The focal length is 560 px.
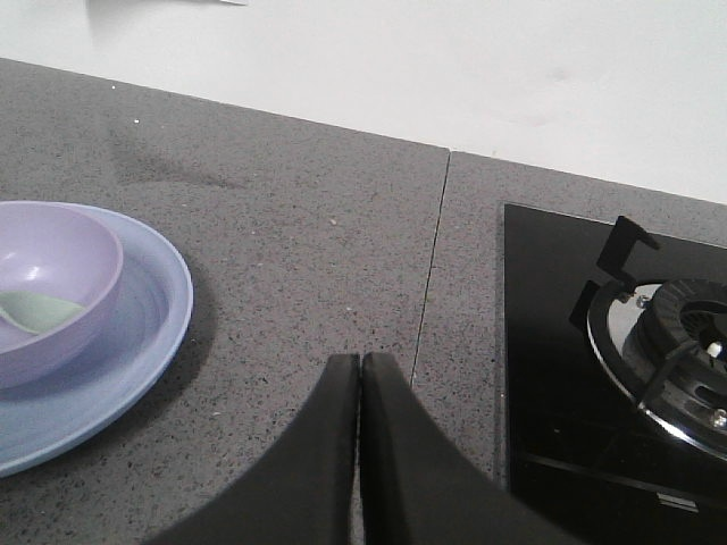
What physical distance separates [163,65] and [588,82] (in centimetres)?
46.7

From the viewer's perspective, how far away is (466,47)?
0.574m

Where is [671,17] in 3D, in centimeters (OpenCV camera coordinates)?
(27.8, -21.5, 52.2)

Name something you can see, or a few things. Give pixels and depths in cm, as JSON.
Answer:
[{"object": "plate", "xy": [138, 342], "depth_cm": 33.5}, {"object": "gas burner", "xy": [676, 346], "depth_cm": 36.1}]

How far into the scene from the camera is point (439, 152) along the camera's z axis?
25.05 inches

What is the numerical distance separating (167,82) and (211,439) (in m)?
0.495

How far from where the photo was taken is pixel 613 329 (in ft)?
1.322

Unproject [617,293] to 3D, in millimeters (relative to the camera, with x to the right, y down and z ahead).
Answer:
(192, 33, 439)

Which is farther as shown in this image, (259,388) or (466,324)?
(466,324)

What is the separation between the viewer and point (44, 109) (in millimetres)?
589

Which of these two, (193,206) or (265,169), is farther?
(265,169)

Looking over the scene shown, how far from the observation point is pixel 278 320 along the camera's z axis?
380 millimetres

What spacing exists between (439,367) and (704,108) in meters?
0.405

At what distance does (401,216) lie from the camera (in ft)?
1.700

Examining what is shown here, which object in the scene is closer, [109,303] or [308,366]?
[109,303]

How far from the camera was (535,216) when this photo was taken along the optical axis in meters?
0.542

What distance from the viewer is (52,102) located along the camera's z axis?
60.4 centimetres

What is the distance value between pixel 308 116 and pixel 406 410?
59.4 cm
